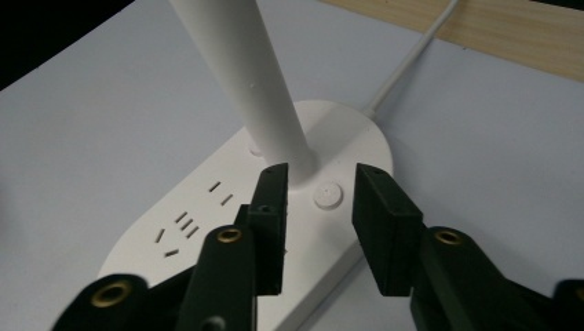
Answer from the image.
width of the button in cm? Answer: 1.3
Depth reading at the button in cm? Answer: 14.4
